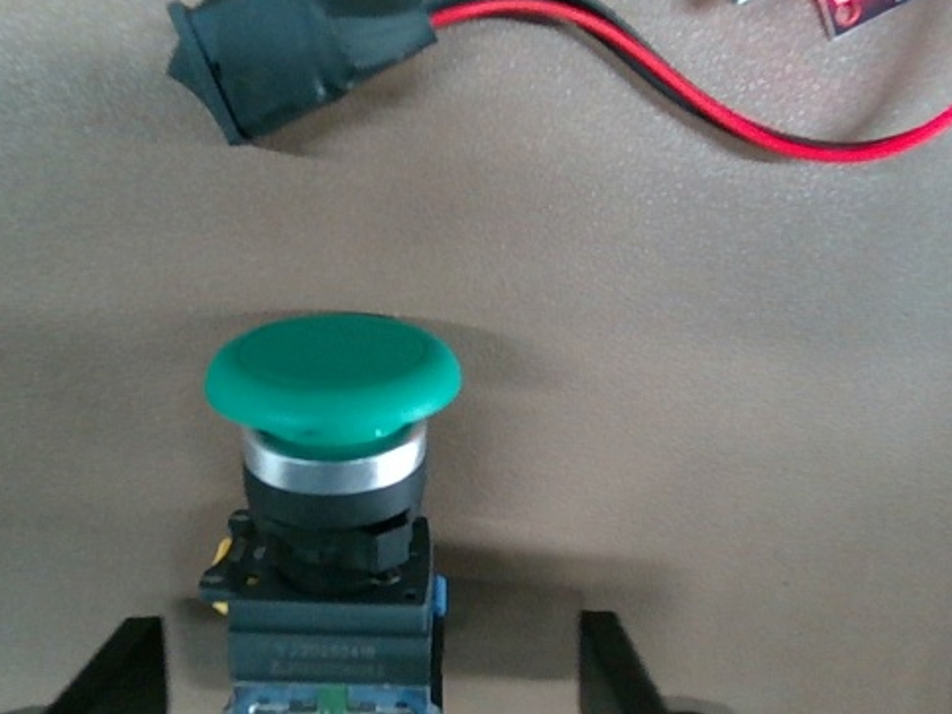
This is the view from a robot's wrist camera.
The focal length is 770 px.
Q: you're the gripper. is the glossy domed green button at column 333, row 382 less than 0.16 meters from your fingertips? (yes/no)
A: yes
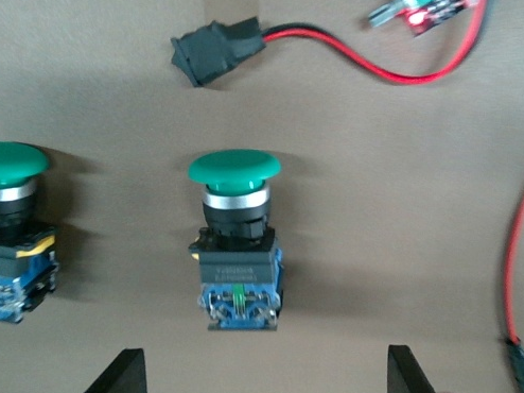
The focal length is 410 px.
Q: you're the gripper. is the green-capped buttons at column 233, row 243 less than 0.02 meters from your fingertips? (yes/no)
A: no
